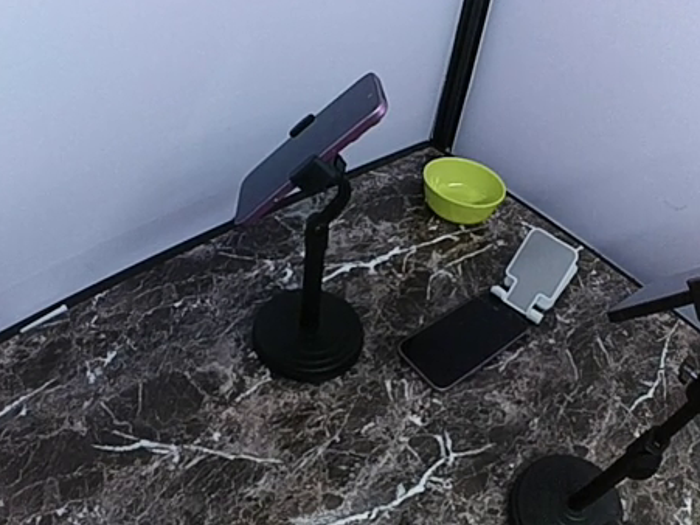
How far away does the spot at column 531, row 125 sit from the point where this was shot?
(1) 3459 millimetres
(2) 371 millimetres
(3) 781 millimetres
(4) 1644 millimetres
3
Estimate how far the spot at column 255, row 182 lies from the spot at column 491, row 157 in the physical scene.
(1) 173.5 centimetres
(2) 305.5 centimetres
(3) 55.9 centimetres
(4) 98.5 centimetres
3
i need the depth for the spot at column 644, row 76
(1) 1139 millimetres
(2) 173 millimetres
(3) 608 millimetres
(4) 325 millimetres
3
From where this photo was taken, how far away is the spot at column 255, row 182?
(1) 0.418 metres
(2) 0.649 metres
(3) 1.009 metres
1
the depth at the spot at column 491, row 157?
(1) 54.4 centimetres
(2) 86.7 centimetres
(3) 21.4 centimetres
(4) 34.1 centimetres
2
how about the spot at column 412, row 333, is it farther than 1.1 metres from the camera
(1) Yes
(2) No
2
